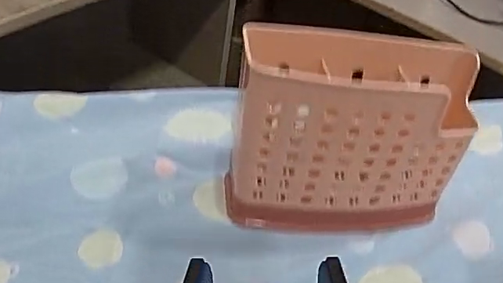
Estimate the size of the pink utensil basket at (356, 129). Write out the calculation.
True span ≈ 16.0 cm
Edge pixels: (343, 231), (363, 33)
Apparent span = sqrt((363 - 343)^2 + (231 - 33)^2) = 199 px
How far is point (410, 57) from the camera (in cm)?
36.7
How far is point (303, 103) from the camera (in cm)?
31.4
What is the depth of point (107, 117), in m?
0.432
